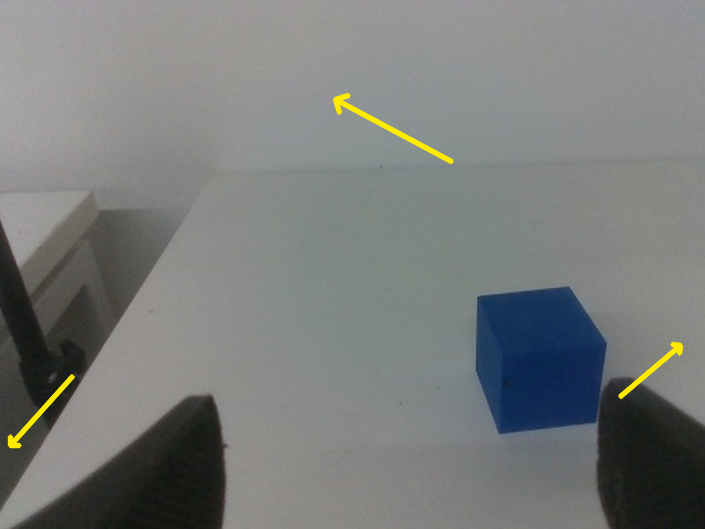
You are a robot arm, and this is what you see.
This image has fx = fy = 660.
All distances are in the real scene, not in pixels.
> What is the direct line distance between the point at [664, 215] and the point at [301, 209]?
11.8 inches
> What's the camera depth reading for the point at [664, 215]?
20.2 inches
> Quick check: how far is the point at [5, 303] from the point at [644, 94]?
21.3 inches
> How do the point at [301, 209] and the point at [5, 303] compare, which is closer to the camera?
the point at [5, 303]
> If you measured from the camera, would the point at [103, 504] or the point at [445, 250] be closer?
the point at [103, 504]
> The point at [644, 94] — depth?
23.0 inches
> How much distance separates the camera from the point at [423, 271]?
18.6 inches
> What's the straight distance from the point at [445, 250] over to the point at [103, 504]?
16.8 inches
